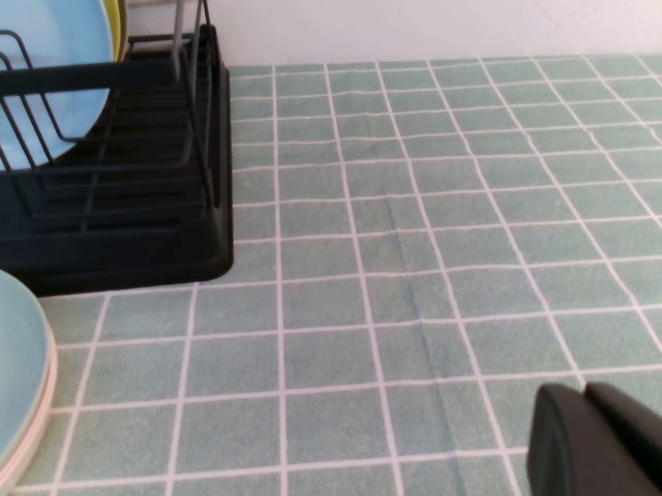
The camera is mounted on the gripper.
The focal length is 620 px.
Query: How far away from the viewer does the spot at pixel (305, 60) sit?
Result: About 23.6 in.
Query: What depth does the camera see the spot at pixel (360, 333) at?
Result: About 14.1 in.
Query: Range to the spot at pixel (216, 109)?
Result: About 19.2 in.
